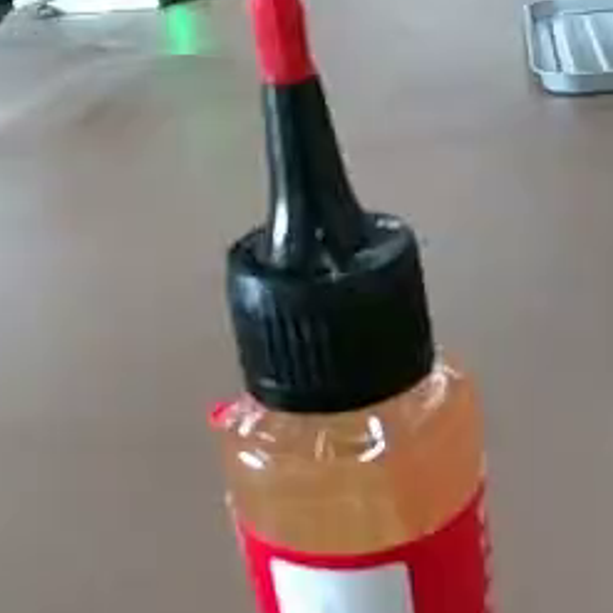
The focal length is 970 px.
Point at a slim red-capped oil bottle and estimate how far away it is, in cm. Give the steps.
Pixel: (353, 438)
Endpoints: (226, 474), (480, 425)
Size in pixels = sqrt((480 - 226)**2 + (474 - 425)**2) = 259 px
True size ~ 3.1 cm
Distance = focal length * true size / size in pixels = 970 * 3.1 / 259 = 11.6 cm
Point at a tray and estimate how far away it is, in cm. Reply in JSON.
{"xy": [589, 40], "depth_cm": 64.4}
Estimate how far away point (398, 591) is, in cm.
11.3
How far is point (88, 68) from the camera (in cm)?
78.7
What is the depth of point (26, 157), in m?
0.554
